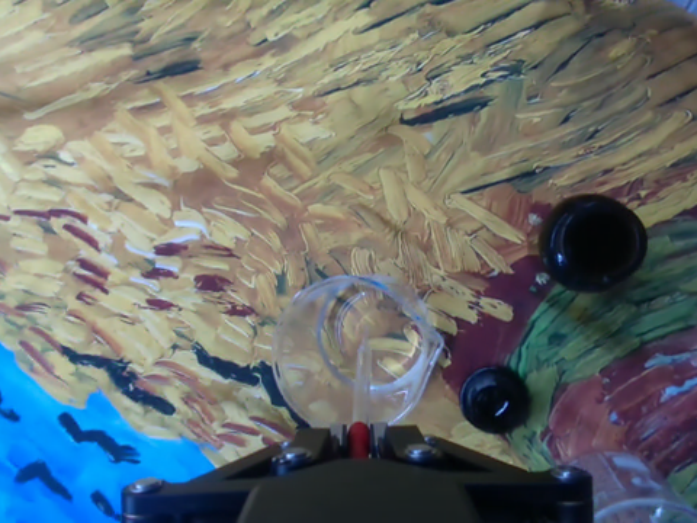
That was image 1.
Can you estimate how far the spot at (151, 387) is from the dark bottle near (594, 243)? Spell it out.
Thirty-two centimetres.
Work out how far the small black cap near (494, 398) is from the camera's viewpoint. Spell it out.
Forty-two centimetres.
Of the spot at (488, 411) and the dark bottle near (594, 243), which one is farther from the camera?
The spot at (488, 411).
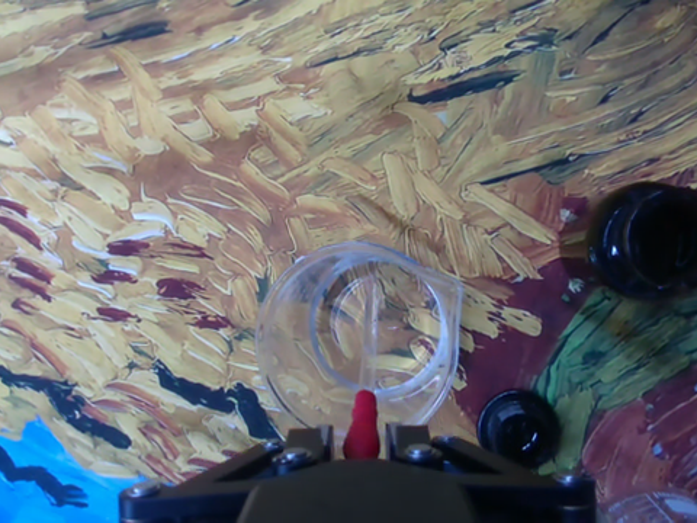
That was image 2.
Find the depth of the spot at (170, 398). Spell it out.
Thirty-nine centimetres.
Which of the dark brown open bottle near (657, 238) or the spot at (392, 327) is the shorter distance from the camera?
The dark brown open bottle near (657, 238).
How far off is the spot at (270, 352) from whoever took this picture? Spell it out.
Thirty-eight centimetres.
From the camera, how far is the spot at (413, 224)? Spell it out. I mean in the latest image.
Thirty-eight centimetres.
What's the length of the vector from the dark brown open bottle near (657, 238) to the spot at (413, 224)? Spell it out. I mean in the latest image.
Fourteen centimetres.
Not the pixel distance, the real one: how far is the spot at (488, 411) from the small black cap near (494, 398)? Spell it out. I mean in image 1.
One centimetre.
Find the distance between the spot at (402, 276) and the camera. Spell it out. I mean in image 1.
Forty-five centimetres.
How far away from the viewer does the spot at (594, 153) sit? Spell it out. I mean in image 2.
Thirty-six centimetres.
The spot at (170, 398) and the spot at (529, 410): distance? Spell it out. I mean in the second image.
Twenty-one centimetres.
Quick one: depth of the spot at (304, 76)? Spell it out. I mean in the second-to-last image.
Forty-six centimetres.
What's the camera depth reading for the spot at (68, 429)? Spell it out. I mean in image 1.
Forty-nine centimetres.
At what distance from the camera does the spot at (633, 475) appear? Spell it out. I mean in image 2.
Thirty-six centimetres.
